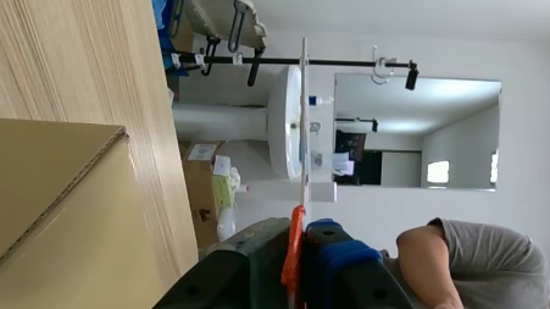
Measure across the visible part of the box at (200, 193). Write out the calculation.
Actual size: about 49.8 cm
Opposite edges: (200, 142), (200, 248)
Apparent size = 248 - 142 = 106 px
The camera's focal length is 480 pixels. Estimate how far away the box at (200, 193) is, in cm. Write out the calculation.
Depth = focal length * actual size / apparent size = 480 * 49.8 / 106 = 225.5 cm
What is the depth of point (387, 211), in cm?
250.8
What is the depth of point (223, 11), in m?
2.021
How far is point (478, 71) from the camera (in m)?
2.406
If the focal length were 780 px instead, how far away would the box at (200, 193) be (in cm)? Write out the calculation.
Depth = focal length * actual size / apparent size = 780 * 49.8 / 106 = 366.5 cm
